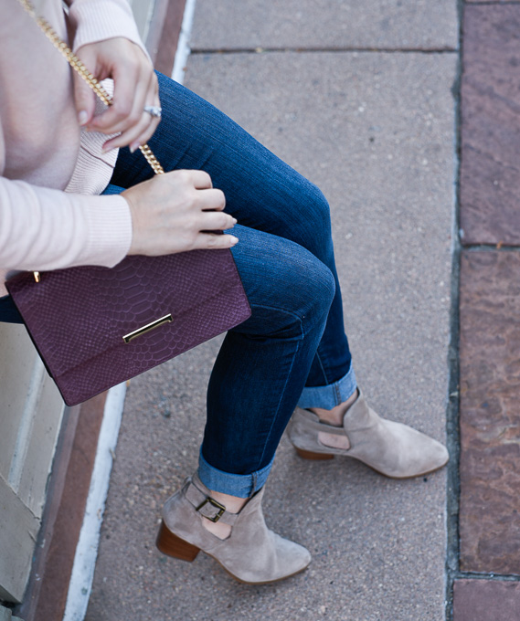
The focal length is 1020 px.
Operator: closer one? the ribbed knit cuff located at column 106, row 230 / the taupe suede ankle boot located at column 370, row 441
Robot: the ribbed knit cuff
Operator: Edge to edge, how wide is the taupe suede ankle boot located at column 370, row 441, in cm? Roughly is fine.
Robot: 8 centimeters
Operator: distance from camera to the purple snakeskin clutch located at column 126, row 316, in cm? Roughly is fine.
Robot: 114 centimeters
